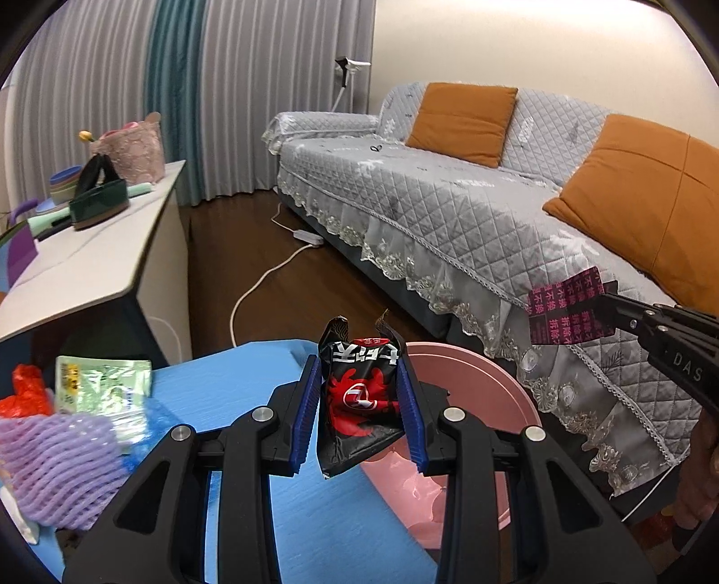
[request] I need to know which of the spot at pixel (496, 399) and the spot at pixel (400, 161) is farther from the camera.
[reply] The more distant is the spot at pixel (400, 161).
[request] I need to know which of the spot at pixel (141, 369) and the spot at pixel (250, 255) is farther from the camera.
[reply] The more distant is the spot at pixel (250, 255).
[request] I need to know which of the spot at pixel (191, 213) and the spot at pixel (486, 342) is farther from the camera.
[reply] The more distant is the spot at pixel (191, 213).
